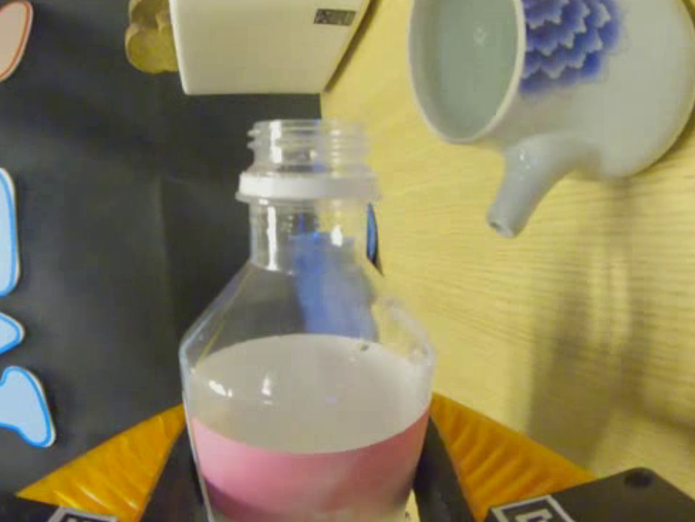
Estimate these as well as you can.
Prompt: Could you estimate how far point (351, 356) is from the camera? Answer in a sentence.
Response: Point (351, 356) appears at a camera distance of 9.5 centimeters.

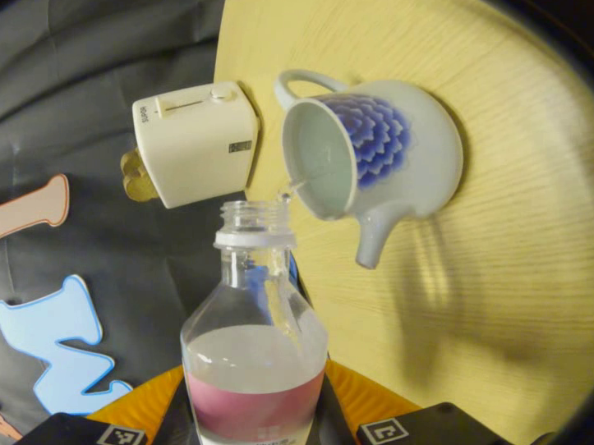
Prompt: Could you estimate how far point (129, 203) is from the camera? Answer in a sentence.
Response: Point (129, 203) appears at a camera distance of 45.4 centimeters.

